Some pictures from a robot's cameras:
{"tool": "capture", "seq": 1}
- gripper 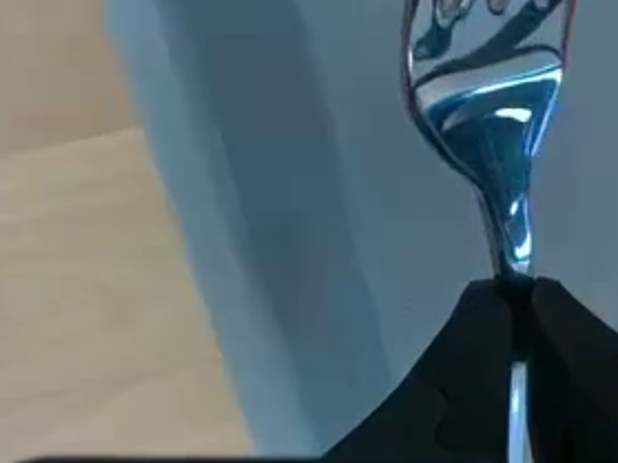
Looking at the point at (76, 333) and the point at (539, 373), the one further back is the point at (76, 333).
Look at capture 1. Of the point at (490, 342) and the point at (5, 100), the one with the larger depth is the point at (5, 100).
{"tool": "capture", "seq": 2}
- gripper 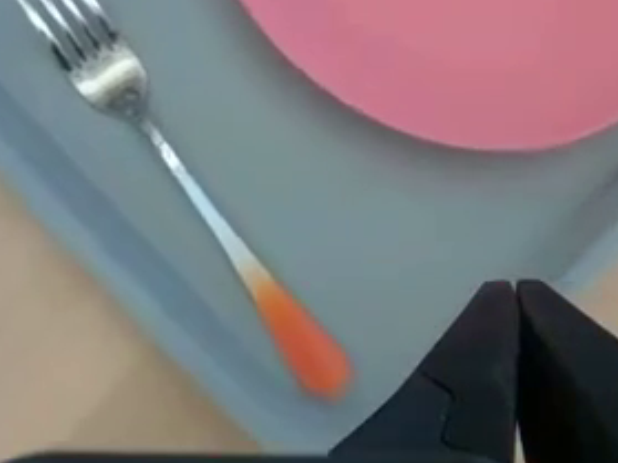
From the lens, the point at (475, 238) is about thirty-one centimetres away.
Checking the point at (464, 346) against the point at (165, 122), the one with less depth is the point at (464, 346).
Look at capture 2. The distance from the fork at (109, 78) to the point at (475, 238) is sixteen centimetres.
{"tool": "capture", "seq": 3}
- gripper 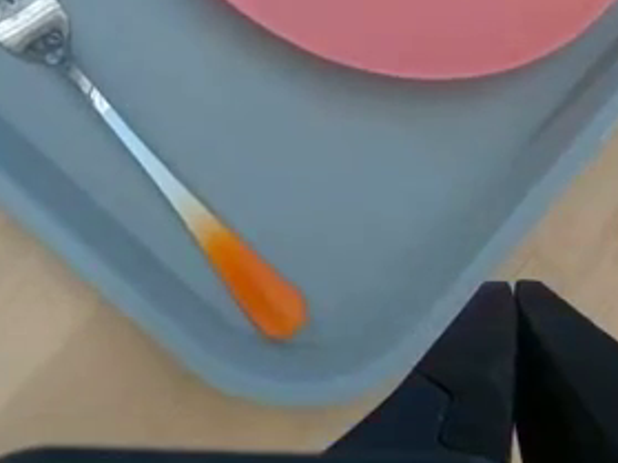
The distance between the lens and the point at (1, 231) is twenty-eight centimetres.
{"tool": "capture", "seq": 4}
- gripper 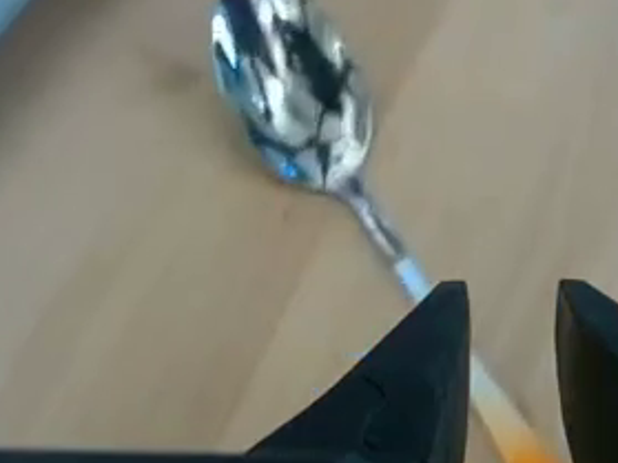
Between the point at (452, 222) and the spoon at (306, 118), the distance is five centimetres.
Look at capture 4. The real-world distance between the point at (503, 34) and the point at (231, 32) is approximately eight centimetres.
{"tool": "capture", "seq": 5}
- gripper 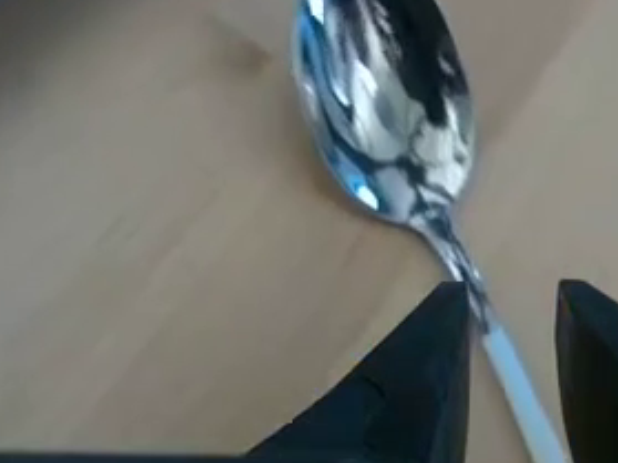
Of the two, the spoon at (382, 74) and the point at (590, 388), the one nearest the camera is the point at (590, 388).
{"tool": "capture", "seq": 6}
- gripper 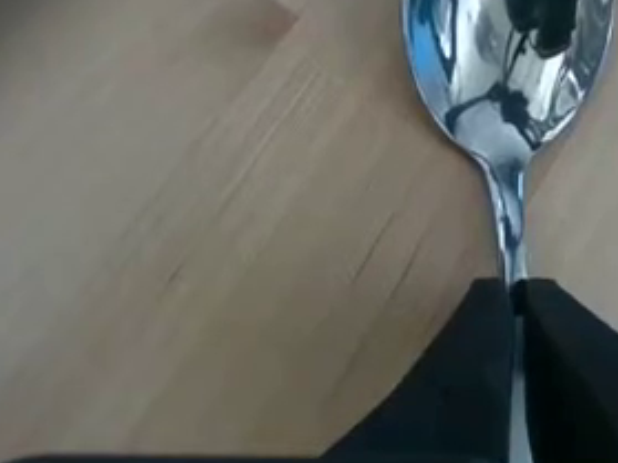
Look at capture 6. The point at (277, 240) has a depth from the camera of nine centimetres.
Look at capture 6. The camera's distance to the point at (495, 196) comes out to nine centimetres.
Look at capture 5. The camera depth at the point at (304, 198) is fourteen centimetres.
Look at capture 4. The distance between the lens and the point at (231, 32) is seventeen centimetres.
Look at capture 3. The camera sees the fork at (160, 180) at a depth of twenty-nine centimetres.
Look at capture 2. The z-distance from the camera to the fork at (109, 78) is thirty centimetres.
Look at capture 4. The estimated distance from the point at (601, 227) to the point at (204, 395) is eleven centimetres.
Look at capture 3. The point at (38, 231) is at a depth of twenty-seven centimetres.
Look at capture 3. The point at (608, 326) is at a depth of thirty-two centimetres.
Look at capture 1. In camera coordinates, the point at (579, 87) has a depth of eleven centimetres.
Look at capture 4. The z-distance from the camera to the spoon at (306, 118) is eighteen centimetres.
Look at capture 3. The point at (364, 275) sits thirty centimetres from the camera.
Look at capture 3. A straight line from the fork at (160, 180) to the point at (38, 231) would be five centimetres long.
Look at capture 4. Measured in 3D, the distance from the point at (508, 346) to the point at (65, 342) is ten centimetres.
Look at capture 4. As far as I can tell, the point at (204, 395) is seventeen centimetres from the camera.
